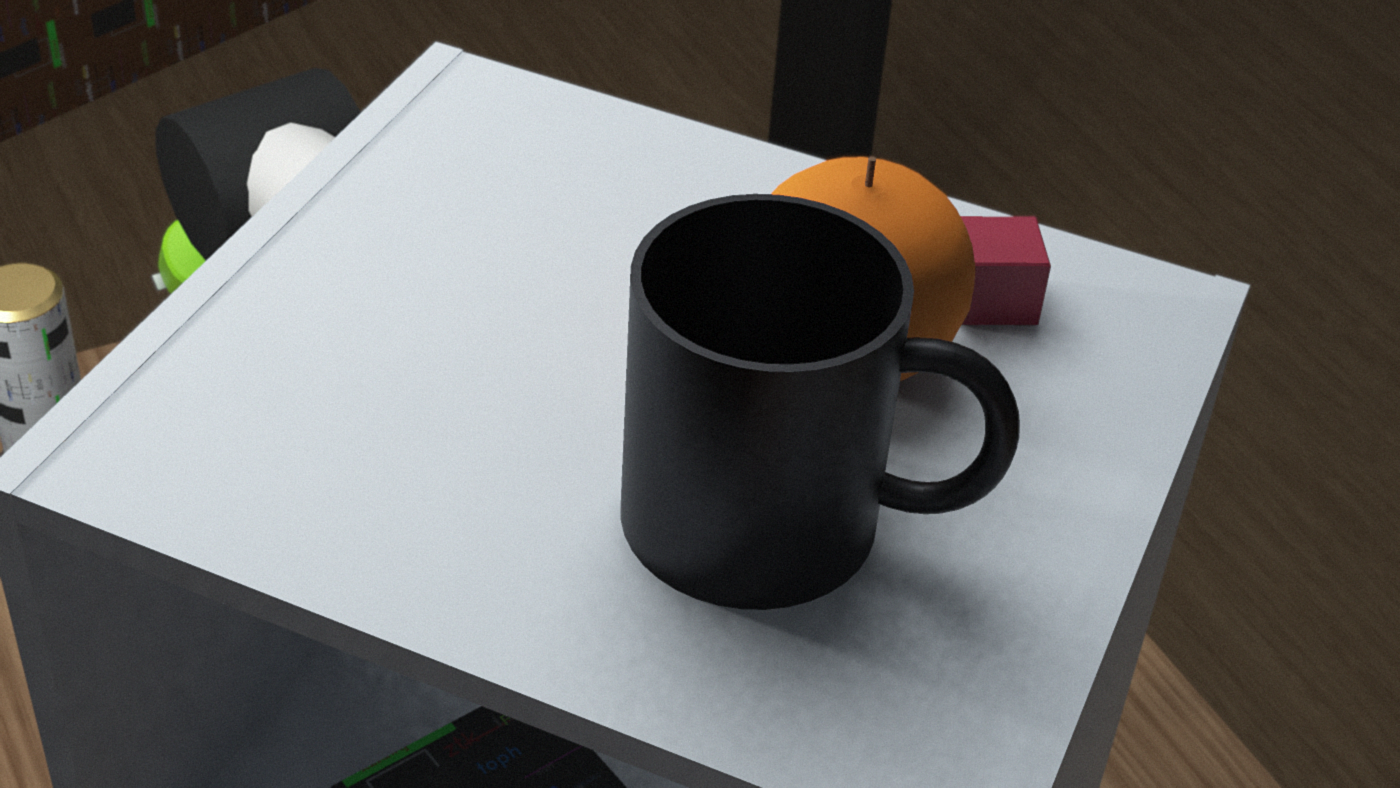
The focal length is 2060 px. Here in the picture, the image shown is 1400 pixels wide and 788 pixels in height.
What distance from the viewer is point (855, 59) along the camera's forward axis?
8.968ft

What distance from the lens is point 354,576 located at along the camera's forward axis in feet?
2.01

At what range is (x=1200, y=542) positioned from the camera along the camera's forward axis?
2.81m

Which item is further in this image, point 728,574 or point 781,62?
point 781,62

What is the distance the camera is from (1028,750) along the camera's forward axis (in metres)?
0.58

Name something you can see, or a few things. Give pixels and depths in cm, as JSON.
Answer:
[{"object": "mug", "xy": [778, 439], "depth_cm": 56.6}, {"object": "block", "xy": [1007, 270], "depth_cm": 70.2}]

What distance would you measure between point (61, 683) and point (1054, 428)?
0.34m

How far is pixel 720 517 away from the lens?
0.59m

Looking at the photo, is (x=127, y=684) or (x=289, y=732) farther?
(x=289, y=732)

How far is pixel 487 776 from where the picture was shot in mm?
804

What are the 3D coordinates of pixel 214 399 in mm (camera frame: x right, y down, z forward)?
(-158, 2, 668)

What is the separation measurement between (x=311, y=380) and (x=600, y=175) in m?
0.15

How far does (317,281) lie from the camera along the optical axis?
71.6 cm

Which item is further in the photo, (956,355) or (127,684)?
(127,684)

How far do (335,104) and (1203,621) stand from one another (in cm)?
177.1

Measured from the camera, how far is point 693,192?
30.21 inches

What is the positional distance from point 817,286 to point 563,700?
0.15m

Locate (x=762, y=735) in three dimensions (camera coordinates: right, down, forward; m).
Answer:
(0.018, 0.096, 0.577)
